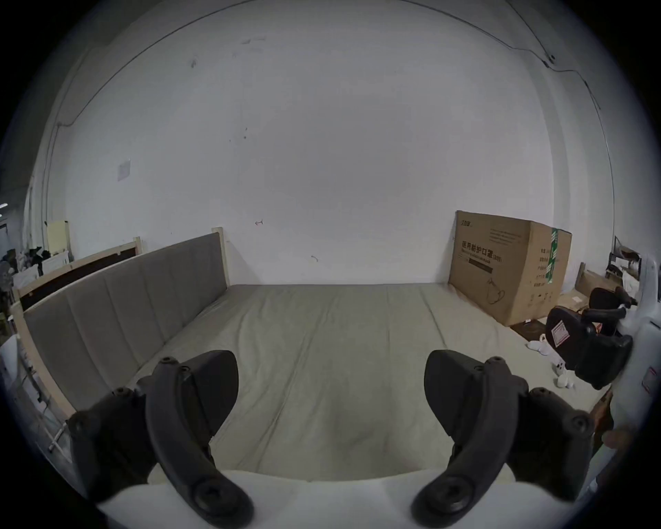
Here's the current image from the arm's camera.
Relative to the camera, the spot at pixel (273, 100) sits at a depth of 884 mm.
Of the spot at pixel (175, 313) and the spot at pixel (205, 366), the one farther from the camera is the spot at pixel (175, 313).
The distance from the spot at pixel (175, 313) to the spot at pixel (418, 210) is 1382 mm.
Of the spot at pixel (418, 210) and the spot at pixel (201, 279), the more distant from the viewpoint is the spot at pixel (418, 210).
